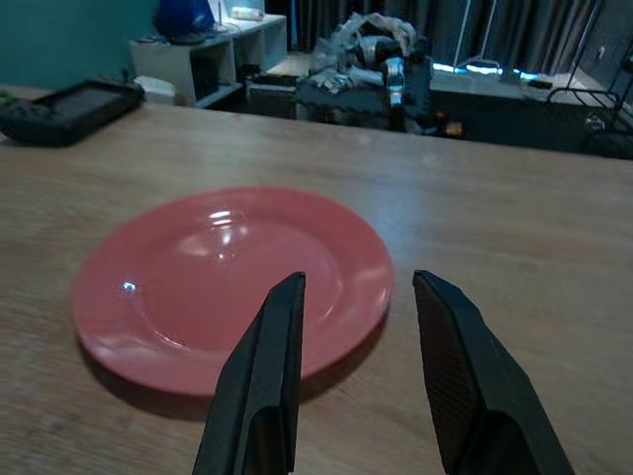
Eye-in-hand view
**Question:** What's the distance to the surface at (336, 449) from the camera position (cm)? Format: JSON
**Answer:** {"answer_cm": 18}

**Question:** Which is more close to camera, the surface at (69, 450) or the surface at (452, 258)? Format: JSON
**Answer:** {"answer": "surface at (69, 450)"}

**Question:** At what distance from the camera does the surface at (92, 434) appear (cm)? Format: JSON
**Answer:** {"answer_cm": 19}

